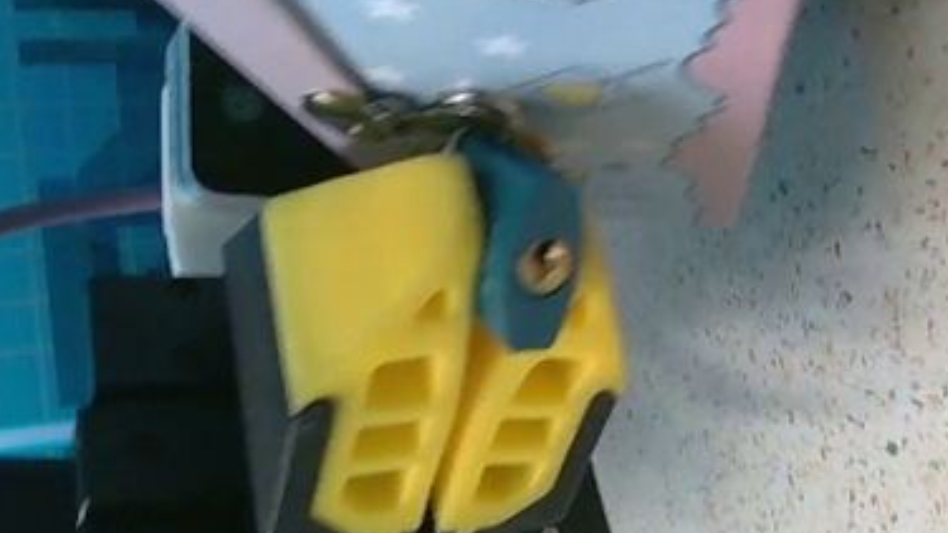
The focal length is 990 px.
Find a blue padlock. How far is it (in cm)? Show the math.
Pixel: (522, 221)
Edge pixels: (519, 147), (538, 348)
Span in pixels = sqrt((538 - 519)^2 + (348 - 147)^2) = 202 px
True span ≈ 2.8 cm
Depth = focal length * true span / span in pixels = 990 * 2.8 / 202 = 13.7 cm
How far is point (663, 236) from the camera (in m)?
0.34
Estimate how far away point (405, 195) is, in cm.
13.8
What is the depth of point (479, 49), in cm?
12.4
